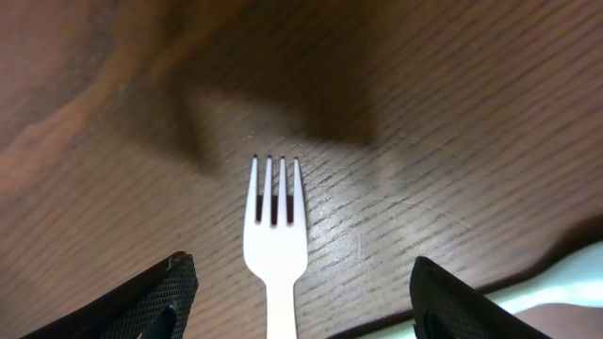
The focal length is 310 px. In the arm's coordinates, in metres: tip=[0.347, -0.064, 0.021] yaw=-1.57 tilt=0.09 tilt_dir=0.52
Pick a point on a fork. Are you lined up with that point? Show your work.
Fork: pixel (275, 243)
Where the gripper would land: (301, 237)
Offset right in the picture ≈ -0.010 m
Offset up in the picture ≈ -0.003 m
Picture right, in the arm's axes = (cos(yaw), sin(yaw)) = (cos(-1.57), sin(-1.57)) = (0.001, -1.000)
Picture up, in the arm's axes = (-sin(yaw), cos(yaw)) = (1.000, 0.001)
Move = offset right × picture right + offset up × picture up = -0.010 × (0.001, -1.000) + (-0.003) × (1.000, 0.001) = (-0.003, 0.010) m
New position = tip + move = (0.347, -0.064) + (-0.003, 0.010) = (0.344, -0.054) m
Length of the move = √((-0.003)² + 0.010²) = 0.010 m
Lined up (within 0.02 m)? 0.010 < 0.02, so yes
